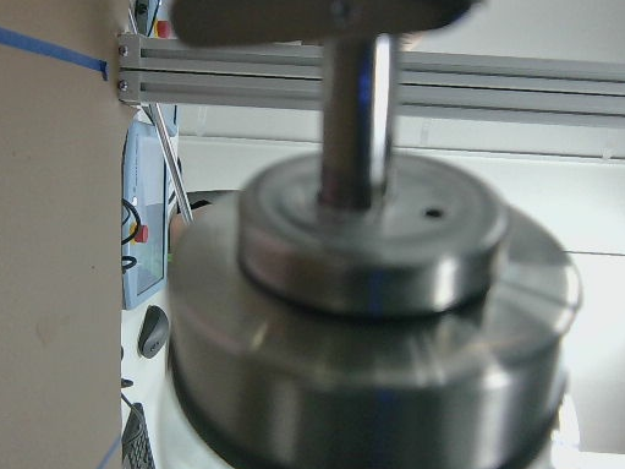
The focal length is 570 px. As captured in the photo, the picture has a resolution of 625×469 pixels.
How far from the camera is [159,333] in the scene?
108.5 cm

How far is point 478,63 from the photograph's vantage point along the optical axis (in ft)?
1.760

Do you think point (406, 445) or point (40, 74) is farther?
point (40, 74)

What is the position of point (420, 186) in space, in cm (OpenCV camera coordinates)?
(2.8, -1.2, 14.8)

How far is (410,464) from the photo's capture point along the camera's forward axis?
11.8 centimetres

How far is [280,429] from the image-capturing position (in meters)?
0.118

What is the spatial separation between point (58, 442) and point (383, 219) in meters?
0.449

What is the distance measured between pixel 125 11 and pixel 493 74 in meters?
0.365

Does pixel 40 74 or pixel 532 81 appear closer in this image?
pixel 40 74

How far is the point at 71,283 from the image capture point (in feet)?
1.574

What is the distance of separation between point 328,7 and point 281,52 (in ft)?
1.477

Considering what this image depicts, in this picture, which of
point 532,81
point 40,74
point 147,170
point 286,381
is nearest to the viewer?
point 286,381

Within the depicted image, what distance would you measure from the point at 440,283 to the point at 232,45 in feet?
0.213

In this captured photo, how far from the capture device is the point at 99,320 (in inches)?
21.80

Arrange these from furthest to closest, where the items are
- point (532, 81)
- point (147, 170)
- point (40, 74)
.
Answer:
point (147, 170)
point (532, 81)
point (40, 74)

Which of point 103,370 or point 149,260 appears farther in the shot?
point 149,260

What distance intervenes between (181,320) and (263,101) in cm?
44.6

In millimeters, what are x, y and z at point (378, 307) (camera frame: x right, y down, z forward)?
(14, 15, 119)

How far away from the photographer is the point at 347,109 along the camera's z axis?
12.2cm

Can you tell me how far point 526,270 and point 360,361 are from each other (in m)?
0.054

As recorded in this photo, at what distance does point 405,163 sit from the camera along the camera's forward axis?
0.158m

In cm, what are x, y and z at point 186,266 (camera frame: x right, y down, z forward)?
(-3.1, 0.8, 13.8)

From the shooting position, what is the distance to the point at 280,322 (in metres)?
0.121
